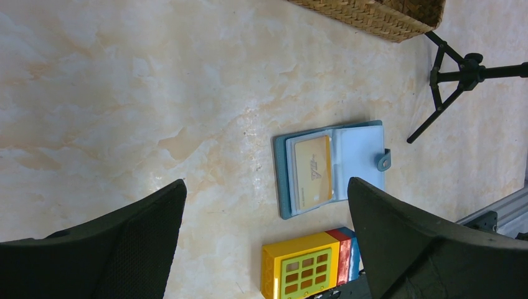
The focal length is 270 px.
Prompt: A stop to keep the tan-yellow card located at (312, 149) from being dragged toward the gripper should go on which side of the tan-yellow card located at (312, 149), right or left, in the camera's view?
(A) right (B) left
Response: (B)

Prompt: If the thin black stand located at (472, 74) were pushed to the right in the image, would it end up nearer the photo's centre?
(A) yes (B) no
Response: (B)

